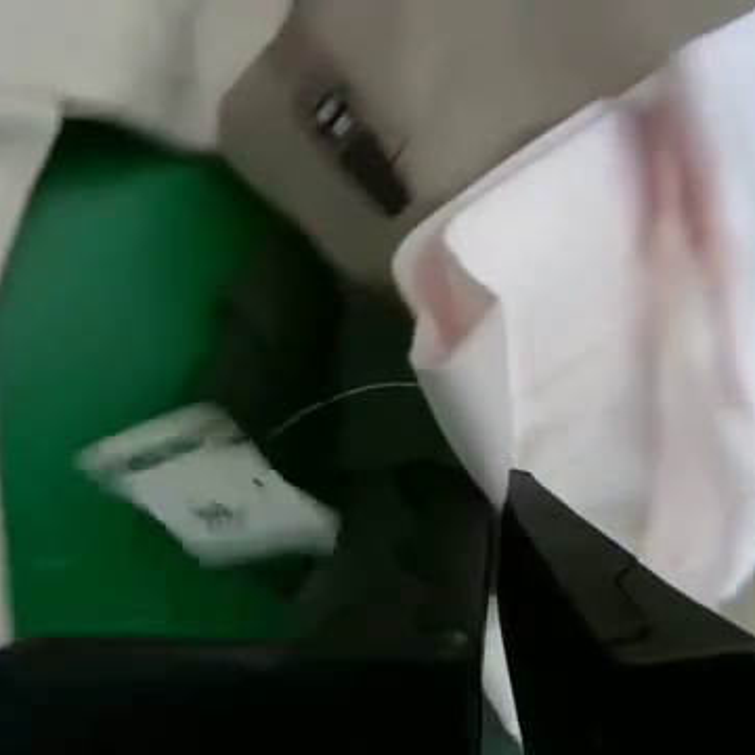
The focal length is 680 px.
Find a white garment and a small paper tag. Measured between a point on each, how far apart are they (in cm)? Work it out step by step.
White garment: at (573, 399), depth: about 14.8 cm
Small paper tag: at (202, 487), depth: about 15.6 cm
Difference across the image: about 8.6 cm
Depth difference = 15.6 - 14.8 = 0.8 cm
Total distance = sqrt(difference across the image^2 + depth difference^2) = sqrt(8.6^2 + 0.8^2) = 8.6 cm
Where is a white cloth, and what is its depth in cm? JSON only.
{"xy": [676, 359], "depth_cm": 16.6}
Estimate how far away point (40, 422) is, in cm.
14.0
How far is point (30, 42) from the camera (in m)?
0.127
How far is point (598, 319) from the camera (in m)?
0.153
